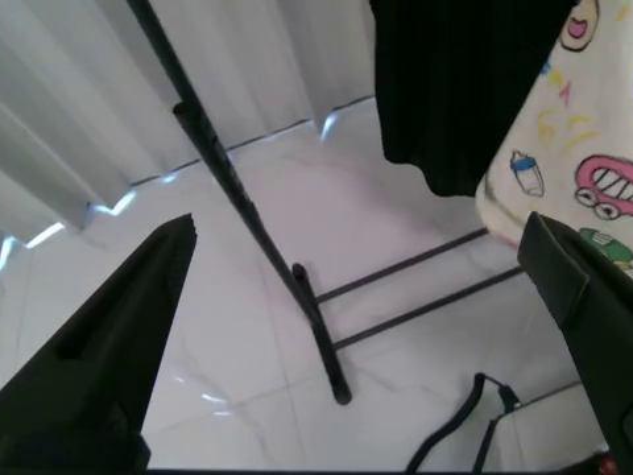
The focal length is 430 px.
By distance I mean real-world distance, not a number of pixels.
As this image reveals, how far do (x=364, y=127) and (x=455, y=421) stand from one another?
39.39 inches

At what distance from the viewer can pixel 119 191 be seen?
1.533 meters

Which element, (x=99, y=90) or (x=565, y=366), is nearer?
(x=565, y=366)

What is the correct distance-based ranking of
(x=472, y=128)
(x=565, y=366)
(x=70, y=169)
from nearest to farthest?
1. (x=472, y=128)
2. (x=565, y=366)
3. (x=70, y=169)

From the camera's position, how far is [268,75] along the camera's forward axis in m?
1.356

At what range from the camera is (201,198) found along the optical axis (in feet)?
4.887

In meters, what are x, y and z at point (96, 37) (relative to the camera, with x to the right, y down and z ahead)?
(-0.563, -0.514, 1.098)

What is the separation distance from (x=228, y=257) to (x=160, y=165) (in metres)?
0.476

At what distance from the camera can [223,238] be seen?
4.523 feet

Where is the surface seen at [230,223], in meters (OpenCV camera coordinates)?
(-0.282, -0.044, 1.407)

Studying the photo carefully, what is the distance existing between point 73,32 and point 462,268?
1.177 meters

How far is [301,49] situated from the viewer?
1.299 meters

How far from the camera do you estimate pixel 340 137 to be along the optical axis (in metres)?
1.513

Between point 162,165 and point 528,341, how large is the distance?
128.9cm

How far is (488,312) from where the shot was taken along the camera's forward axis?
1.070 metres

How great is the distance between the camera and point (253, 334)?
3.847ft

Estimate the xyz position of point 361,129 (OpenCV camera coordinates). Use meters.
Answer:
(0.164, -0.381, 1.517)

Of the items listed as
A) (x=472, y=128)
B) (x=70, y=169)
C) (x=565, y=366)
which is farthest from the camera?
(x=70, y=169)

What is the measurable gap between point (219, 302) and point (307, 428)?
443 mm

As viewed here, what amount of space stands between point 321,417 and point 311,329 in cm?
22.5

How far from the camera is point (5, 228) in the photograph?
145.8 cm

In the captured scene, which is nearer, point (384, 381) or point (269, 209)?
point (384, 381)
